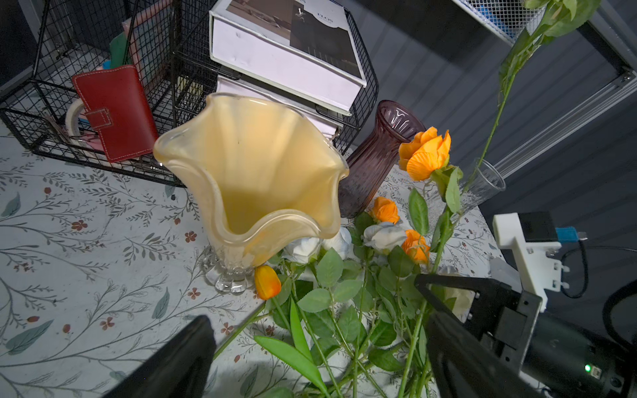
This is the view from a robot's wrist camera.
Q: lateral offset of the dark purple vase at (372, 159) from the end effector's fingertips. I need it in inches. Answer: 3.7 in right
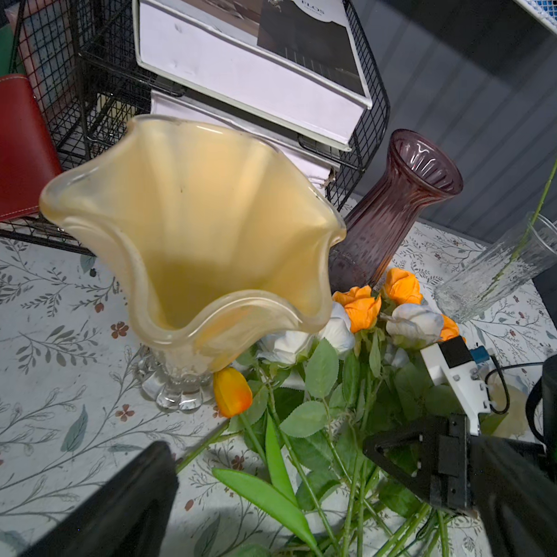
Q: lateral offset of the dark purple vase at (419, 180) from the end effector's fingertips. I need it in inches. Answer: 3.9 in right
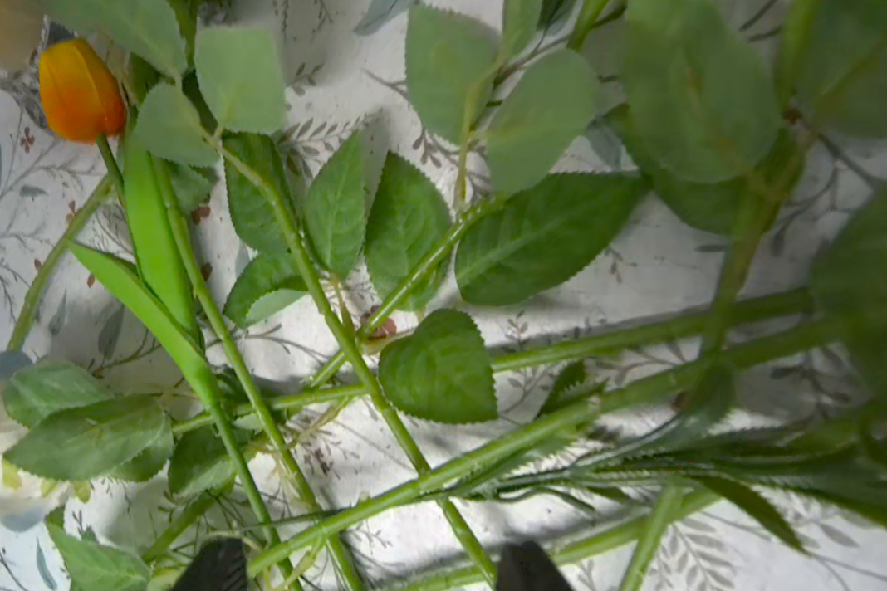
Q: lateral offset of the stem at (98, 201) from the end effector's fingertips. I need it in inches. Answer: 5.7 in left
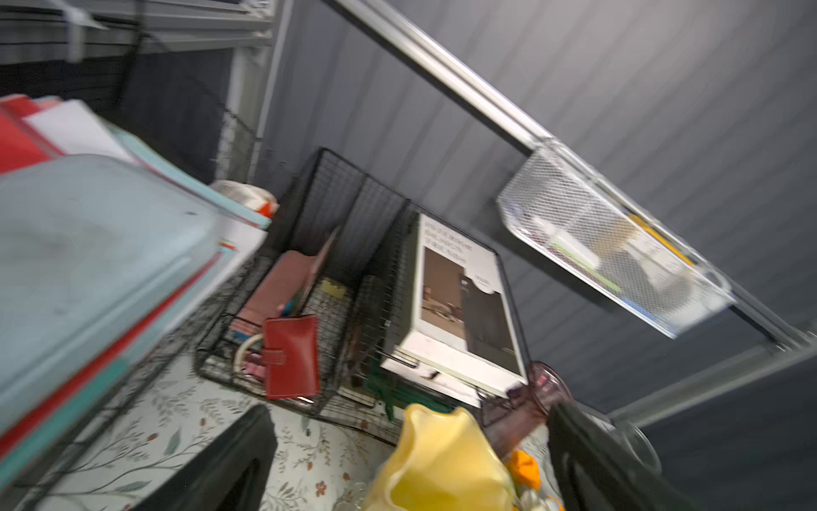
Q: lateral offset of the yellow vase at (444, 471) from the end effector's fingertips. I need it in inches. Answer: 1.7 in right
